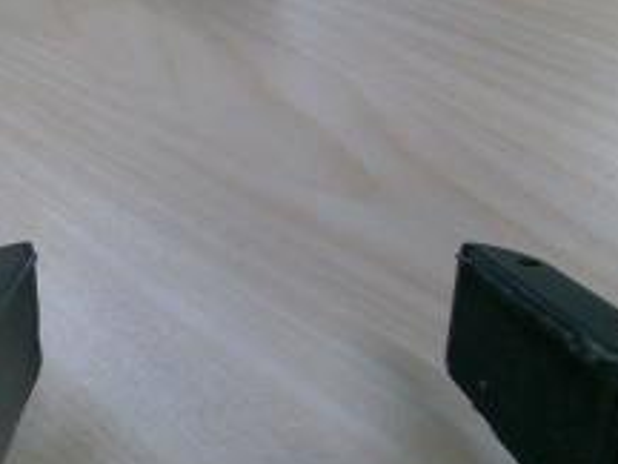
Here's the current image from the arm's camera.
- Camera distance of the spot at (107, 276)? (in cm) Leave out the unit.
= 12.6
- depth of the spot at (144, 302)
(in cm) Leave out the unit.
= 12.3
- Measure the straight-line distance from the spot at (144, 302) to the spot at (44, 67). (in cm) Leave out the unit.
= 7.8
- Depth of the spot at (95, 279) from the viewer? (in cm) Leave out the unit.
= 12.5
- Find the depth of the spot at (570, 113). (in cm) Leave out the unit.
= 16.7
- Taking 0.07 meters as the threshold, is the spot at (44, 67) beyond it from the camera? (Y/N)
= Y
